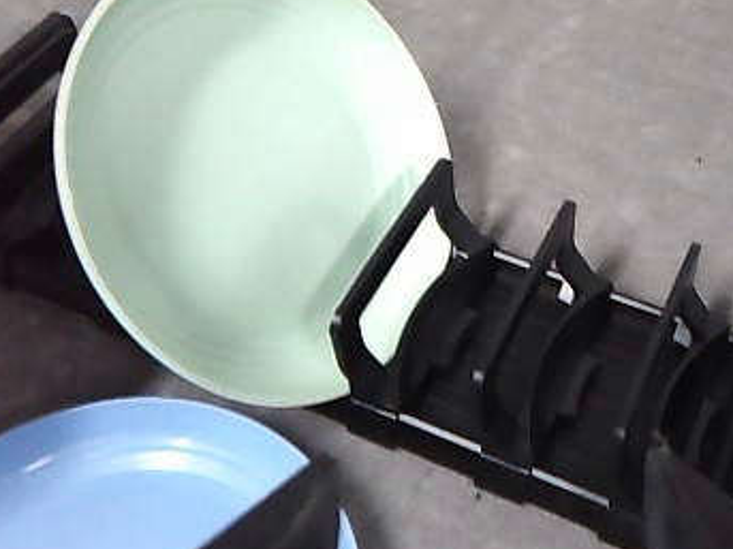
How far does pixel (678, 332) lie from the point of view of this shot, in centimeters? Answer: approx. 43.9 centimeters
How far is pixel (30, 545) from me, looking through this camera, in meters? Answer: approx. 0.416 meters
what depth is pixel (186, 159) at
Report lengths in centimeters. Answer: approx. 41.7 centimeters
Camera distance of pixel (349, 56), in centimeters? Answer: approx. 46.6 centimeters
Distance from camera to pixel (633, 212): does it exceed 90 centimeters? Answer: no
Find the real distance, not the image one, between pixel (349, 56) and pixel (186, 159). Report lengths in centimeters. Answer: approx. 10.0 centimeters
